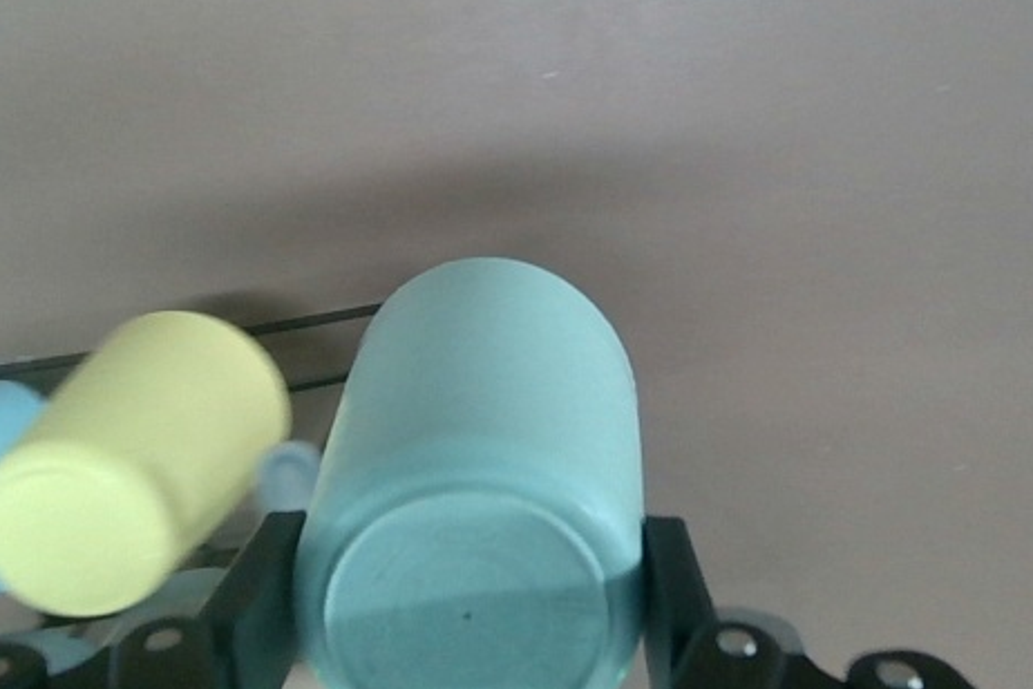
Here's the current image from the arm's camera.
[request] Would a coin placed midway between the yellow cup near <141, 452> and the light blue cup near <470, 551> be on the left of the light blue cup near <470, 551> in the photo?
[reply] yes
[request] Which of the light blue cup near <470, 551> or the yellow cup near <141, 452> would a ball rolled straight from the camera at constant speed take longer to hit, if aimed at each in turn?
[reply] the yellow cup
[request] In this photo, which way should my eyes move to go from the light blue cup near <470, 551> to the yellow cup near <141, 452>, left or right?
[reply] left
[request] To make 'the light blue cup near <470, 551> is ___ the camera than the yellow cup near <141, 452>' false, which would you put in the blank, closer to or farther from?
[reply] farther from
